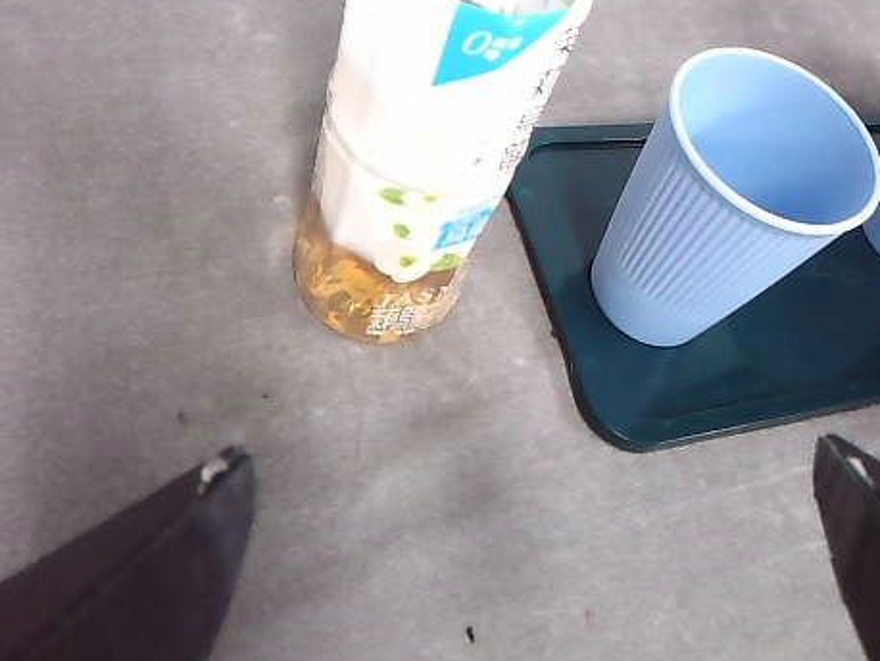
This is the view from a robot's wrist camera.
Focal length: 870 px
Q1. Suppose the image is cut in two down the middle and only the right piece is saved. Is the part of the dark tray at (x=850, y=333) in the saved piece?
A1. yes

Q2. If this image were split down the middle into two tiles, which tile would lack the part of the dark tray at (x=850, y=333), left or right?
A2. left

